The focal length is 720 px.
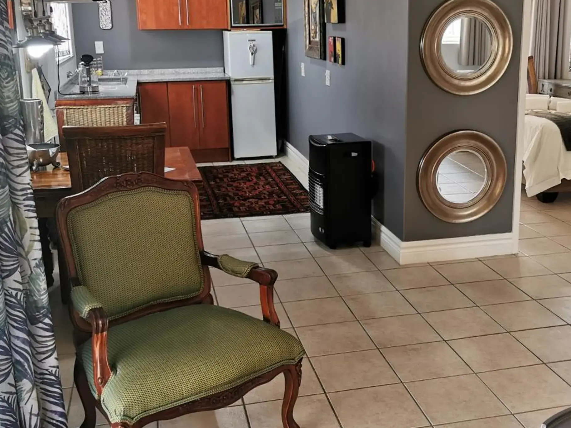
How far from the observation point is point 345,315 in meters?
3.71

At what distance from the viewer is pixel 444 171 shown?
4.36 m

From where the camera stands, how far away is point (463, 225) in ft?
14.6

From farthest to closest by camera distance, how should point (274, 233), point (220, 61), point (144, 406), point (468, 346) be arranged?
point (220, 61), point (274, 233), point (468, 346), point (144, 406)

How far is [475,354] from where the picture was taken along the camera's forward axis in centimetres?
324

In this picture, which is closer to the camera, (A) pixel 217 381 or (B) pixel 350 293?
(A) pixel 217 381

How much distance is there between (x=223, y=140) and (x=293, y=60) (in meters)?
1.12

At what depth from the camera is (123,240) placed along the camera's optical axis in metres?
2.62

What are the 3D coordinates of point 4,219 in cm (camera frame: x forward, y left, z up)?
(216, 82, -2)

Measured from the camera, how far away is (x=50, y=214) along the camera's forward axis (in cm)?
340

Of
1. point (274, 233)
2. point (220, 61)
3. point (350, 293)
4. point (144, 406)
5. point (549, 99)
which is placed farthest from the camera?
point (220, 61)

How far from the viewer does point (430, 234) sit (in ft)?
14.5

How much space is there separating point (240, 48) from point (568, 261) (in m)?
4.15

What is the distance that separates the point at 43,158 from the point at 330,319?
1612 millimetres

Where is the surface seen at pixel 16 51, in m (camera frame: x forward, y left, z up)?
(3.88, 1.42, 0.87)

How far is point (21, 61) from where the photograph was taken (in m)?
4.09

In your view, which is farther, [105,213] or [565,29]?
[565,29]

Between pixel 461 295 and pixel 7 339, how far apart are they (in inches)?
97.5

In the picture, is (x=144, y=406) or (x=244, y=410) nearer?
(x=144, y=406)

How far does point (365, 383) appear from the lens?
3030mm

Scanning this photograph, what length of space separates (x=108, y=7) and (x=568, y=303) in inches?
224

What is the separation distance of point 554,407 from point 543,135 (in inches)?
128

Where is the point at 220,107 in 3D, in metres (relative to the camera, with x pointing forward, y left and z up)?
(7.53, 0.68, 1.12)
